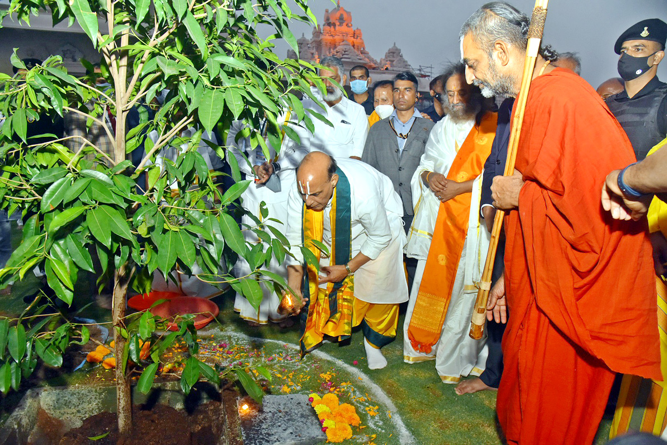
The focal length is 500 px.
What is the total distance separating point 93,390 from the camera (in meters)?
2.26

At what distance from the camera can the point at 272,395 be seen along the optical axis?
107 inches

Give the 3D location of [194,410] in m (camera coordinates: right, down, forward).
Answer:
(-0.64, 0.86, 2.28)

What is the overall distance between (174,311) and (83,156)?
2.15 metres

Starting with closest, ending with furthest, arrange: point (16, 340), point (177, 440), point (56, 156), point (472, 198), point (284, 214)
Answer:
point (16, 340) < point (56, 156) < point (177, 440) < point (472, 198) < point (284, 214)

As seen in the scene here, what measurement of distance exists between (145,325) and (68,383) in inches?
72.0

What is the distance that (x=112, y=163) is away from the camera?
180 cm

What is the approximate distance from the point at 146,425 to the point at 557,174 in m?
1.92

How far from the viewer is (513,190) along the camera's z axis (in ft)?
6.19

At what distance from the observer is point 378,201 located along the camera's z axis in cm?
319

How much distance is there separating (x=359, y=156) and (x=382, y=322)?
1527 millimetres

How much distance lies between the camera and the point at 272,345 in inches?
142

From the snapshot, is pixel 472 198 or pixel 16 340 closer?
pixel 16 340

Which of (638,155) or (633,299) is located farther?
(638,155)

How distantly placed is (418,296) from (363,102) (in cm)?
315

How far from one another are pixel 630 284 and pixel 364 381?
1910 mm

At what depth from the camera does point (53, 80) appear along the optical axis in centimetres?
159

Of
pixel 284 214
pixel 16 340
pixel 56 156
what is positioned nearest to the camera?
pixel 16 340

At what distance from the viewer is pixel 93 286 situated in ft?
13.8

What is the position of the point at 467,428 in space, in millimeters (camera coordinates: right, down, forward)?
(744, 1147, 2758)

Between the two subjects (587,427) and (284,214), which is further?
(284,214)

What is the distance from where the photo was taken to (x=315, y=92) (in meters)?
4.58

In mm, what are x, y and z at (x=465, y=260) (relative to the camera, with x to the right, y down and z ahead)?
(867, 246, 3252)
